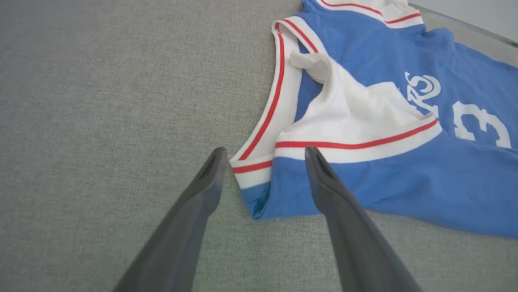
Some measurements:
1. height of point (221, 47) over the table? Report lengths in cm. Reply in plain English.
It's 0.0 cm up.
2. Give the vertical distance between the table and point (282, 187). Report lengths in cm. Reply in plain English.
It's 1.6 cm up.
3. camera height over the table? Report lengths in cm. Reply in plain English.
The camera is at 14.8 cm.
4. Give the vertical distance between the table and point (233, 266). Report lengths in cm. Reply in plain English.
It's 0.0 cm up.
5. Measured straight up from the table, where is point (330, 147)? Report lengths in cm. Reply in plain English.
Its height is 1.7 cm.
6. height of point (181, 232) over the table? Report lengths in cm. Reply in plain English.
Its height is 7.7 cm.
